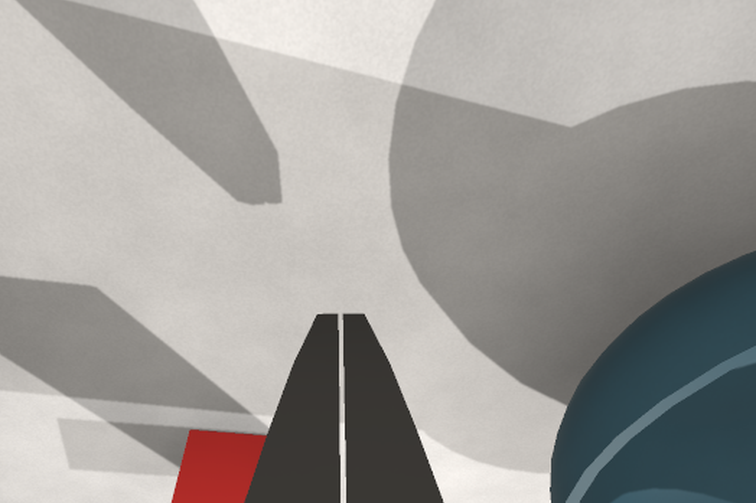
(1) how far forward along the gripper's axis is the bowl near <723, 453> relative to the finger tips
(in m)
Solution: 0.013 m
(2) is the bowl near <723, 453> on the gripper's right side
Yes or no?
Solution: yes
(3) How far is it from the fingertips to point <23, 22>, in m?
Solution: 0.084 m
